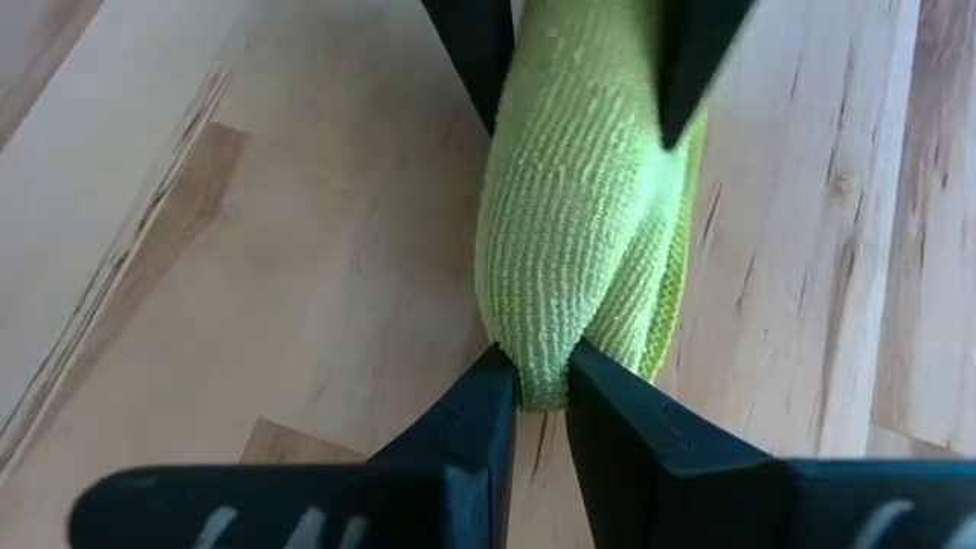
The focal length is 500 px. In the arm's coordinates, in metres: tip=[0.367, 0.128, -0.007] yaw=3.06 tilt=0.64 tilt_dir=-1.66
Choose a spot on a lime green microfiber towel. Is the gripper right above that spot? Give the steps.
Lime green microfiber towel: pixel (584, 218)
Going straight down, the gripper lands at: (540, 360)
Error right in the picture: about 0.006 m
Error up in the picture: about 0.023 m
Picture right, in the arm's axes = (cos(yaw), sin(yaw)) = (cos(3.06), sin(3.06)) = (-0.997, 0.082)
Picture up, in the arm's axes = (-sin(yaw), cos(yaw)) = (-0.082, -0.997)
Move = error right * picture right + error up * picture up = 0.006 * (-0.997, 0.082) + 0.023 * (-0.082, -0.997) = (-0.008, -0.022) m
Goal = tip + move = (0.367, 0.128) + (-0.008, -0.022) = (0.359, 0.106) m
Distance to move = sqrt((-0.008)^2 + (-0.022)^2) = 0.023 m
Lined up (within 0.02 m)? 0.023 >= 0.02, so no
